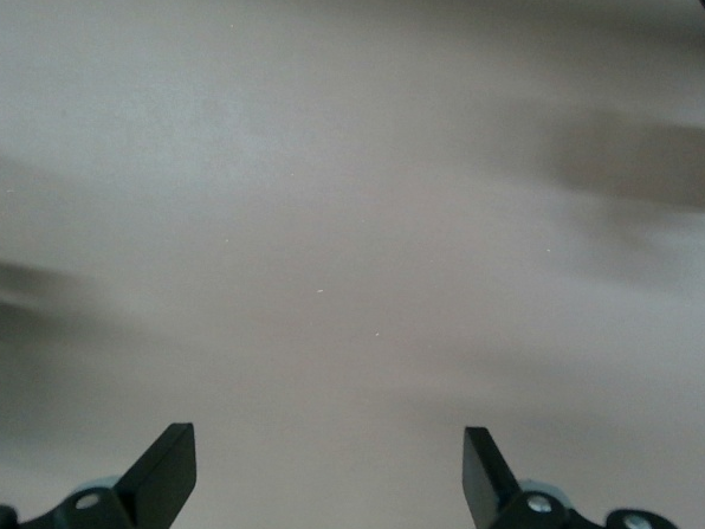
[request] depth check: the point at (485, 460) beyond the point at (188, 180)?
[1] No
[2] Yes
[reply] [1] No
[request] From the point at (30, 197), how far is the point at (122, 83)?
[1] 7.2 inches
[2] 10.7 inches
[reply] [1] 7.2 inches
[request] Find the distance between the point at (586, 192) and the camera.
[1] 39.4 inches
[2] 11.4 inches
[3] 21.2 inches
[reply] [3] 21.2 inches
